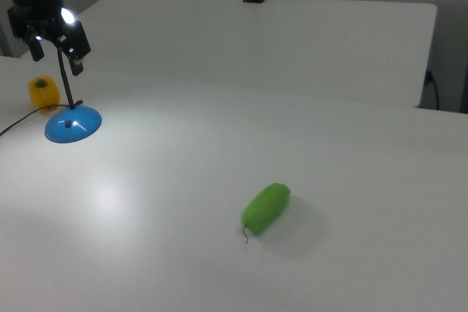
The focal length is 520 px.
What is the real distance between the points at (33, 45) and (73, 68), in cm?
9.4
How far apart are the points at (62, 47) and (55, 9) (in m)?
0.07
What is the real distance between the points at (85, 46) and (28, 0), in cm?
11.7
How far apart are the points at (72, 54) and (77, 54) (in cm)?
1.8
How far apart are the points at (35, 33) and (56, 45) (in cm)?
5.0
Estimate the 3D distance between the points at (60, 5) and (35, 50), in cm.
13.1
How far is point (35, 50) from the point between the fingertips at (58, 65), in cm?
5.0
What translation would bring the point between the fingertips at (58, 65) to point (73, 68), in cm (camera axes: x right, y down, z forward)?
3.5, 0.7, -3.9
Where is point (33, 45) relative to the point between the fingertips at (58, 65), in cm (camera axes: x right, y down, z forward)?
-4.2, -3.4, -0.5
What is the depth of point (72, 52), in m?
0.86
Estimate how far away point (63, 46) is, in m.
0.85
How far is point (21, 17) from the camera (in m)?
0.82
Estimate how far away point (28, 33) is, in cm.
87.6
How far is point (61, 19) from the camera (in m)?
0.84
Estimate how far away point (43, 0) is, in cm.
79.8
